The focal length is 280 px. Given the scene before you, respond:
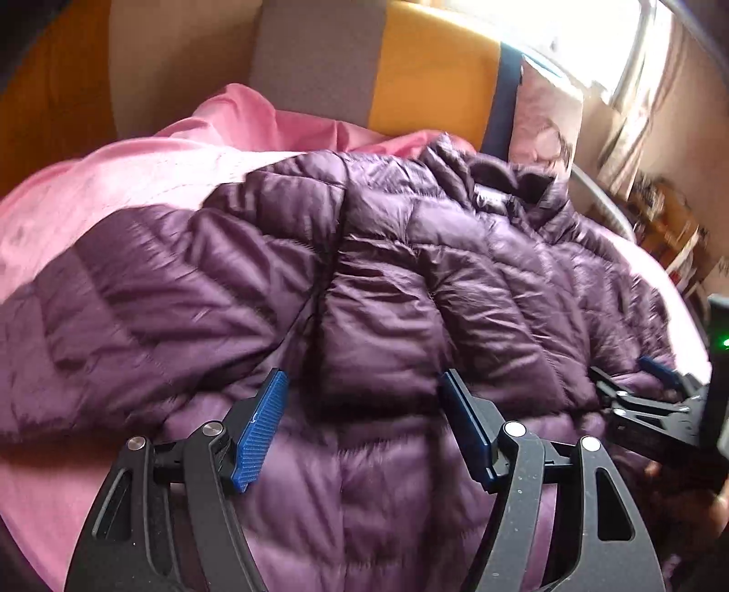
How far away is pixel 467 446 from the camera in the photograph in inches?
3.08

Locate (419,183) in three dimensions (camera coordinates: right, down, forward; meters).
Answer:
(0.042, -0.095, 0.202)

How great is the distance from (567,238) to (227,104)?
70.2 cm

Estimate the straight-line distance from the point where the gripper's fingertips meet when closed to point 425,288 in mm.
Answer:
51

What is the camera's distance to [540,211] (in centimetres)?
23.7

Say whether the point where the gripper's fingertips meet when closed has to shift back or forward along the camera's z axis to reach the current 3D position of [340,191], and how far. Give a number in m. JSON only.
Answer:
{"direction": "forward", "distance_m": 0.037}

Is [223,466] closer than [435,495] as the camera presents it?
Yes

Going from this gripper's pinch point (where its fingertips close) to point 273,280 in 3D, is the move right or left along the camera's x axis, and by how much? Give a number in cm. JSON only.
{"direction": "left", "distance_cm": 4.2}

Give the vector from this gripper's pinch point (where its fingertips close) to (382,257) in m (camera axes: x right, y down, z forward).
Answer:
(0.008, -0.058, 0.004)

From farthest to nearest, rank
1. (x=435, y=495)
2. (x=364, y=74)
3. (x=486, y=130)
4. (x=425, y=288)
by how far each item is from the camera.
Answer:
(x=486, y=130)
(x=364, y=74)
(x=425, y=288)
(x=435, y=495)

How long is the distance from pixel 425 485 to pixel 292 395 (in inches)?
2.47

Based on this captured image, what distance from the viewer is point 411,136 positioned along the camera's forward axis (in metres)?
0.645

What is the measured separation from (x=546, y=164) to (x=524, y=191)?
65.1 centimetres

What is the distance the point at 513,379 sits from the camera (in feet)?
0.375

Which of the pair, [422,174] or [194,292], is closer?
[194,292]

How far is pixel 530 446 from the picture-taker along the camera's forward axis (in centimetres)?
6.2

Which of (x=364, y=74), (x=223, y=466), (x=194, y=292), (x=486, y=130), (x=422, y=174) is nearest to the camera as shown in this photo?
(x=223, y=466)

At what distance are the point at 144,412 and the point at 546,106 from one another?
1.023 meters

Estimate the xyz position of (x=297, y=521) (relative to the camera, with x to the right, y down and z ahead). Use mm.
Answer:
(-23, 72, 72)

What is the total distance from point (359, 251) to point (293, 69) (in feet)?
2.521

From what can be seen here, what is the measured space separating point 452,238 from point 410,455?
0.371 feet

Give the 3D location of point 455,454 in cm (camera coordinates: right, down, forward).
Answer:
(3.4, 5.6, 9.3)

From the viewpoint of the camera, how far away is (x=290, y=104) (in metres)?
0.616

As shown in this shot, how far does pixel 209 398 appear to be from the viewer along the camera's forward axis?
0.092 metres

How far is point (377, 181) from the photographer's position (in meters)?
0.188

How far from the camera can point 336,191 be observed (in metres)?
0.167

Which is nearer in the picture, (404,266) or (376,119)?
(404,266)
